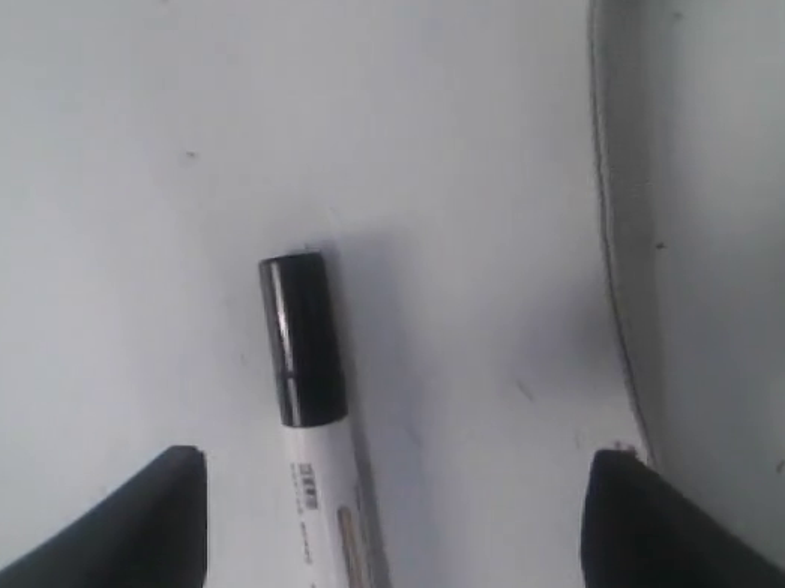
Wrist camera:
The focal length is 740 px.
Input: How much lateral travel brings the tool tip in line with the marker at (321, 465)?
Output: left: 1.6 centimeters
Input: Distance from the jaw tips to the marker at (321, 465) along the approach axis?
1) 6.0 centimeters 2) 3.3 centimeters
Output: 2
